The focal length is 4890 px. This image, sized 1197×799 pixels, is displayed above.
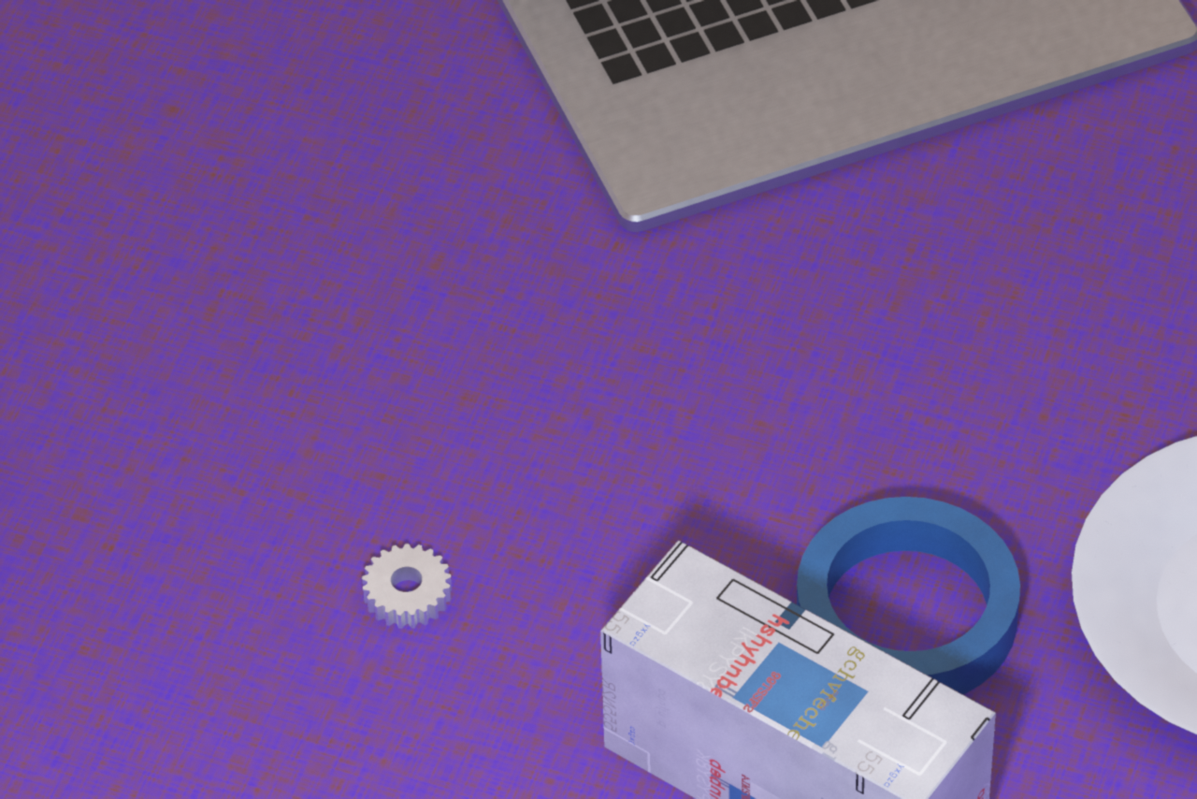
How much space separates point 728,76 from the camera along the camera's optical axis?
2495 mm

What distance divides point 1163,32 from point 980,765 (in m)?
0.505

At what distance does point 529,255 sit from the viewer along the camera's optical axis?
2438 mm

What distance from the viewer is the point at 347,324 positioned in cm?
241.3

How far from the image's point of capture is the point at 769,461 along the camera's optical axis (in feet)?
7.721

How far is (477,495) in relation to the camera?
2.344 meters

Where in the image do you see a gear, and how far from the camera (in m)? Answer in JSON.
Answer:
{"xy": [411, 602], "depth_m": 2.292}

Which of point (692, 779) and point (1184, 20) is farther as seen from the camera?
point (1184, 20)

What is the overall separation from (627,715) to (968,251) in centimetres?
35.2

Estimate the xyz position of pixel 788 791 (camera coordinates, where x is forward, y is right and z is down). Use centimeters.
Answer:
(217.6, 8.5, 17.5)

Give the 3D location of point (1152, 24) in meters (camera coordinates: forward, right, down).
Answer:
(2.512, 0.285, -0.192)

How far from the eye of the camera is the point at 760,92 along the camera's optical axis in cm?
248.8

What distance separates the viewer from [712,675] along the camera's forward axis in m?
2.162

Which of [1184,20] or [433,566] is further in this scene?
[1184,20]

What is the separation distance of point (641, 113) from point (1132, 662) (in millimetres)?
414

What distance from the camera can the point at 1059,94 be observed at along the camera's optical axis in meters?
2.494

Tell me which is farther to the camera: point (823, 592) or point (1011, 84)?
point (1011, 84)

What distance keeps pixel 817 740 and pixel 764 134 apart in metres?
0.435
